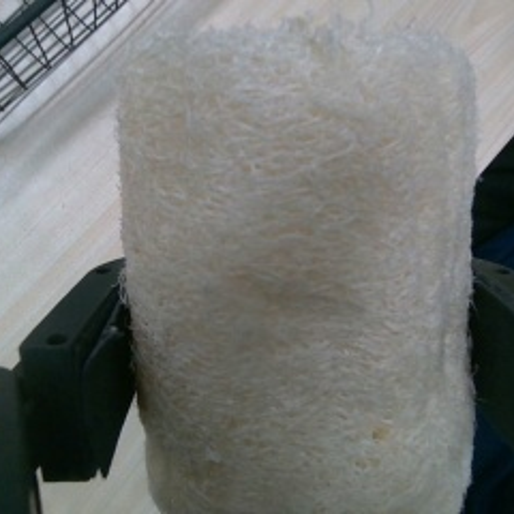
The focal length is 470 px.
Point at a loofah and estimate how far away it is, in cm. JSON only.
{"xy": [296, 266], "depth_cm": 6.6}
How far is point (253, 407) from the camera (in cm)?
7.2
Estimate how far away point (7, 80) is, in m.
0.201
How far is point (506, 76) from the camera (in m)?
0.283
